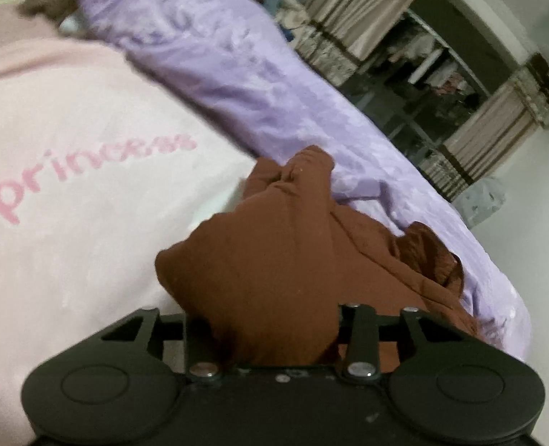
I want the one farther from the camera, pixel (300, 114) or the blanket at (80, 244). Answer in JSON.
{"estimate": "pixel (300, 114)"}
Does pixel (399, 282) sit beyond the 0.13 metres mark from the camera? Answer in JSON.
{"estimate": true}
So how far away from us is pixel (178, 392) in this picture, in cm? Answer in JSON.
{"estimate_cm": 4.9}
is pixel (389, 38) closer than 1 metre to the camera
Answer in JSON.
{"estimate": false}
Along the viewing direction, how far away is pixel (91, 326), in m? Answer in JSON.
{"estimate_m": 0.119}
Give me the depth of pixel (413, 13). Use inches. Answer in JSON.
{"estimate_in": 76.4}
